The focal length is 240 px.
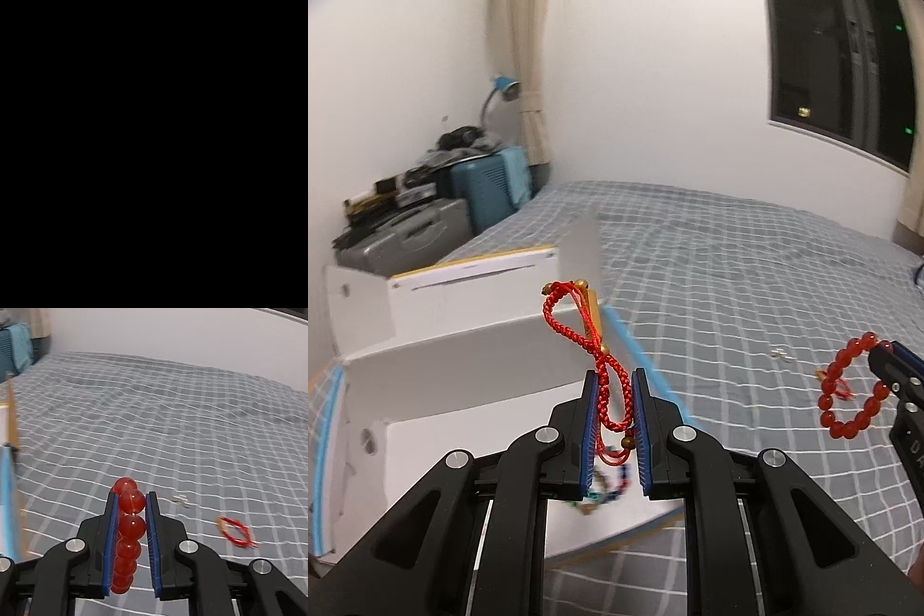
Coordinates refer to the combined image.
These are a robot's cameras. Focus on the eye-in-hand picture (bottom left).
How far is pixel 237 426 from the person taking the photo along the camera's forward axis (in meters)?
0.780

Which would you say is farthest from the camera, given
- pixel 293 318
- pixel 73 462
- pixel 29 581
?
pixel 293 318

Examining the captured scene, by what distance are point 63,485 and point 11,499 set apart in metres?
0.178

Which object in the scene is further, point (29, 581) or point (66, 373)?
point (66, 373)

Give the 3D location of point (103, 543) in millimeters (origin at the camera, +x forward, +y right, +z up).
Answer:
(84, -18, -30)

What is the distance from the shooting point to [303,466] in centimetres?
60.5

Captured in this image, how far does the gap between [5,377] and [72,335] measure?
44.7 centimetres

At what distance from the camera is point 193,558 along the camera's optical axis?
0.076 meters

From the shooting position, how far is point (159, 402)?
0.858 metres

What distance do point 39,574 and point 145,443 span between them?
0.565m

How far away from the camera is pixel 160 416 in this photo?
30.69 inches

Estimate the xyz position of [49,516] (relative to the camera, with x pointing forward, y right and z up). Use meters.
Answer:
(0.362, -0.170, -0.092)

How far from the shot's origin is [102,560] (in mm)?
76

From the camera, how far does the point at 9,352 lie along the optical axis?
3.032 ft

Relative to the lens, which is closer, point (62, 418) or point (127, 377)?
point (62, 418)

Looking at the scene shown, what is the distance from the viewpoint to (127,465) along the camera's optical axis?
1.702ft

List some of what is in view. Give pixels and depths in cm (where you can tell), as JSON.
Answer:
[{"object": "red bead bracelet", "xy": [127, 534]}, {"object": "tiny pale trinket", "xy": [182, 499], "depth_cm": 44.1}, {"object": "bed", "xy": [206, 429], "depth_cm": 73.5}, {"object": "small red cord bracelet", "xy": [236, 532]}]

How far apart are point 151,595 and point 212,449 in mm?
435
